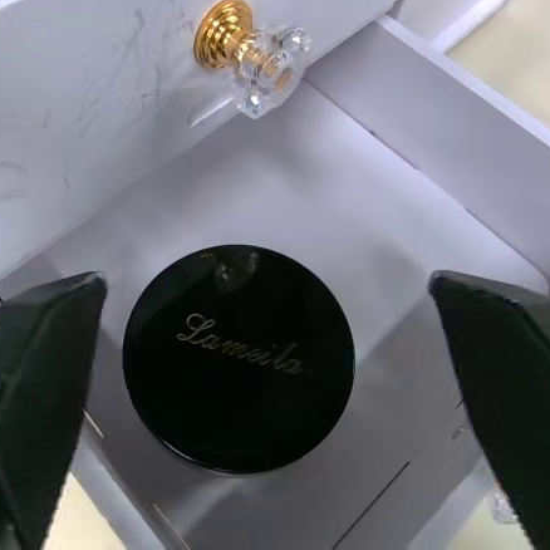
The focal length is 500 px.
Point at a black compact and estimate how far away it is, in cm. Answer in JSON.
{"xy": [239, 361], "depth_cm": 10.4}
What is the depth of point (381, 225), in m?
0.164
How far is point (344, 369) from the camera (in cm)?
10.6
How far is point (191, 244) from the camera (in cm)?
15.4
